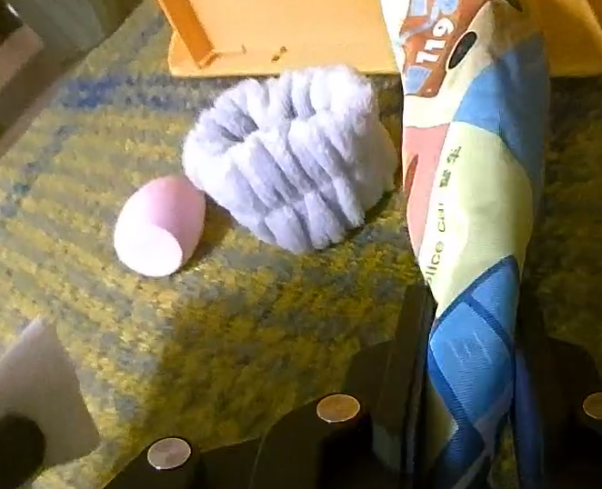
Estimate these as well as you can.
distance from camera to the colourful printed cloth at (468, 108), in cm? Reply in plain English.
Looking through the camera, the colourful printed cloth at (468, 108) is about 11.5cm away.

distance from camera to point (215, 230), in cm? Reply in plain English.
Looking through the camera, point (215, 230) is about 26.1cm away.

distance from camera to point (105, 471), in cm? Reply in plain English.
Looking through the camera, point (105, 471) is about 20.6cm away.

distance from camera to the lilac fluffy wristband at (295, 163), in cm? Reply in plain English.
Looking through the camera, the lilac fluffy wristband at (295, 163) is about 20.4cm away.

